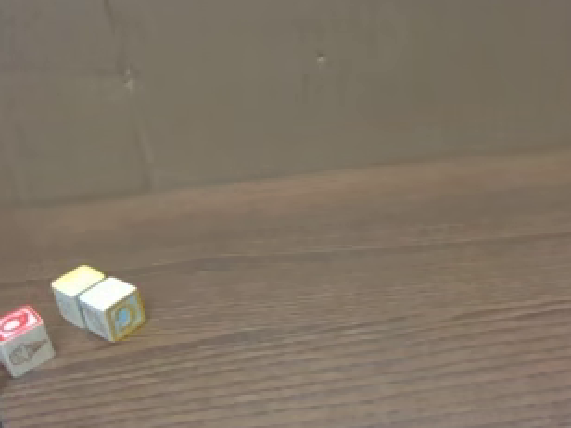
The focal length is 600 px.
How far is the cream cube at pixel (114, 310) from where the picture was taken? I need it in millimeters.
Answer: 412 millimeters
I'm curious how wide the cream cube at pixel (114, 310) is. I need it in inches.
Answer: 1.7 inches
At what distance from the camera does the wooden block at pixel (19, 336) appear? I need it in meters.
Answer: 0.390 meters
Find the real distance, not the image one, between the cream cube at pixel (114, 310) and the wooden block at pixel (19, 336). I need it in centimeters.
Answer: 6.1 centimeters
